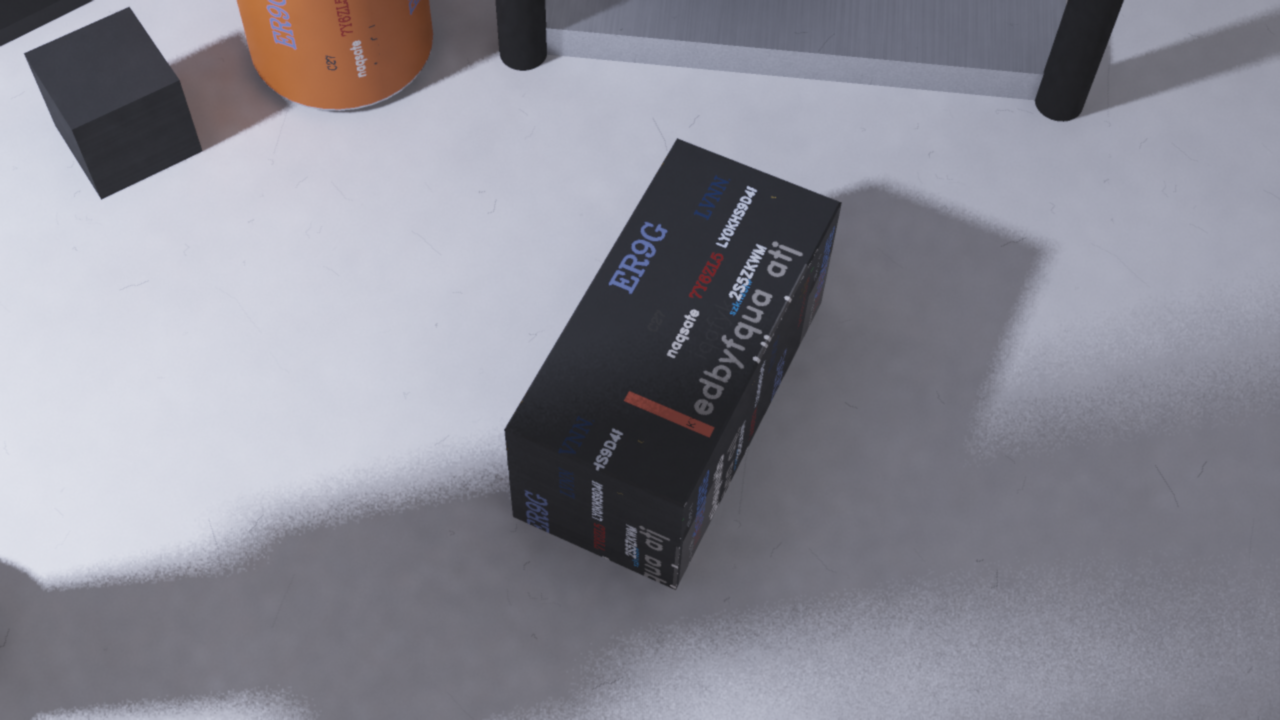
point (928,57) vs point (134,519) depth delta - 9.3 centimeters
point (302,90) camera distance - 67.2 centimeters
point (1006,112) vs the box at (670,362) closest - The box at (670,362)
